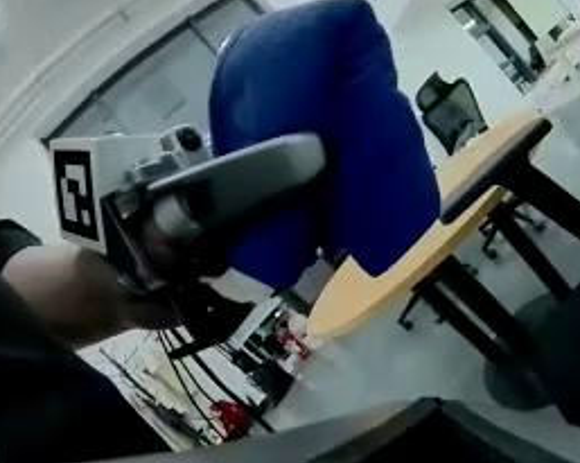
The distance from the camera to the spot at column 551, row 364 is 38.2 cm.
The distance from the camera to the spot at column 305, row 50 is 15.2 cm.
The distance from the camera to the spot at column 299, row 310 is 433.5 cm.
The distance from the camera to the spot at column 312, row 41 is 14.9 cm.
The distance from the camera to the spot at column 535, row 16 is 475.2 cm.
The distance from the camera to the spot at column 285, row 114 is 16.6 cm.
